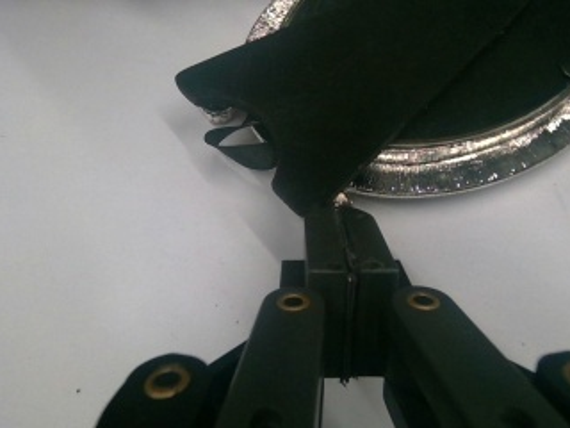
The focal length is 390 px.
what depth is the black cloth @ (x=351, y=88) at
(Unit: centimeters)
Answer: About 10.8 centimeters
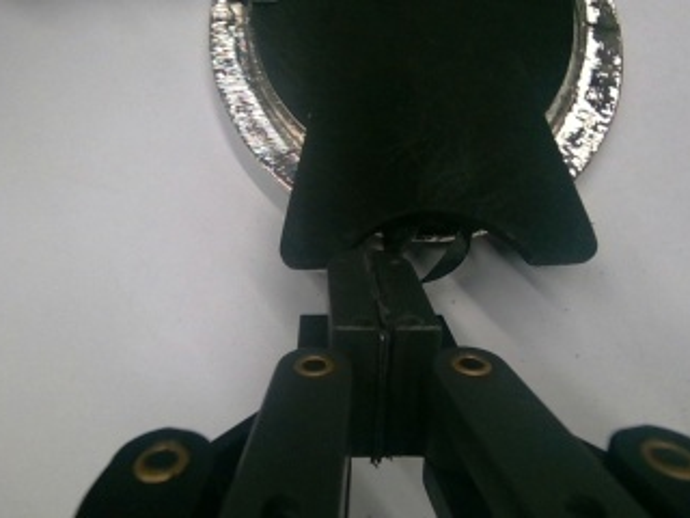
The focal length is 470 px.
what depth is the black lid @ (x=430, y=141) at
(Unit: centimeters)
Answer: About 11.8 centimeters
